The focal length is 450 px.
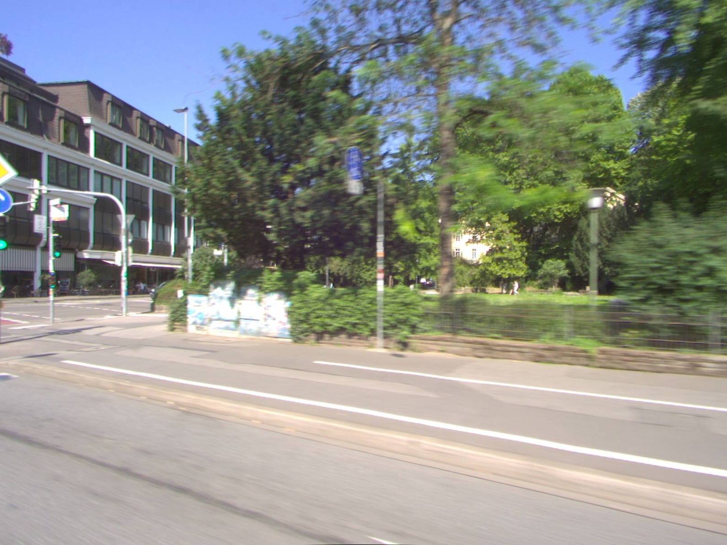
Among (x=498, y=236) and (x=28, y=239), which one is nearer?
(x=28, y=239)

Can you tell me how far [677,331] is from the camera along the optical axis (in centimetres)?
771

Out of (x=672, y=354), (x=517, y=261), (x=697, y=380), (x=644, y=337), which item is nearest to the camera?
(x=697, y=380)

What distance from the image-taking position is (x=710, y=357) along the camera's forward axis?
6.74 metres

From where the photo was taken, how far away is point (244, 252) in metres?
12.6

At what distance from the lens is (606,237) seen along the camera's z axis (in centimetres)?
5781

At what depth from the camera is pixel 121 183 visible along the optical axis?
42372 mm

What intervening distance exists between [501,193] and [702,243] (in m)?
3.10

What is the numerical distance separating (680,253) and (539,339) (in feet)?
8.42

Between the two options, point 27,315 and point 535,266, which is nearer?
point 27,315

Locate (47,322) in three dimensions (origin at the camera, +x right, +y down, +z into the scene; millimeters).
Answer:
(-11395, 1731, 15901)

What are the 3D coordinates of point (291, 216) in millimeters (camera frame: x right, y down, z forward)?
(-1613, -1209, 9969)

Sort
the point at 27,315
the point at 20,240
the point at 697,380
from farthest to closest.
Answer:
the point at 20,240 > the point at 27,315 > the point at 697,380

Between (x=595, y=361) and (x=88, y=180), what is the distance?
4254 centimetres

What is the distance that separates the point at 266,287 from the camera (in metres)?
11.1

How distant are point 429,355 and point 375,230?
144 inches

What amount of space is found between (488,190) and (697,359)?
4.02 meters

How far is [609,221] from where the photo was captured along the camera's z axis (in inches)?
2271

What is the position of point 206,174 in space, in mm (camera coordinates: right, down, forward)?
(-3338, -2013, 9480)

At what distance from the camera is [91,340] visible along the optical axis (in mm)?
11177

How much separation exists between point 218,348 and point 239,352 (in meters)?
0.93

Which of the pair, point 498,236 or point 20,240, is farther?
point 498,236

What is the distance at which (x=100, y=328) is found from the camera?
1359 centimetres
